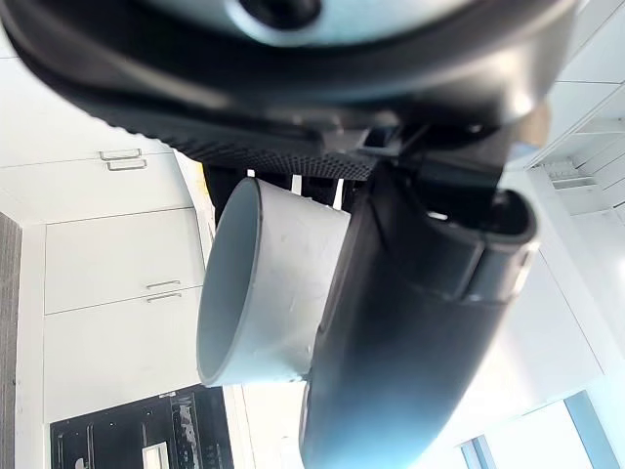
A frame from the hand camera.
Comparing how far point (204,425) and point (377,262) are from the camera, the farther is point (204,425).
In this photo, of point (300,235) and point (250,38), the more distant one is point (300,235).
Along the camera's viewing axis, point (309,206) is 11.0 centimetres out.
When point (208,128) and point (64,346) are compared by distance to the camera, the closer is point (208,128).
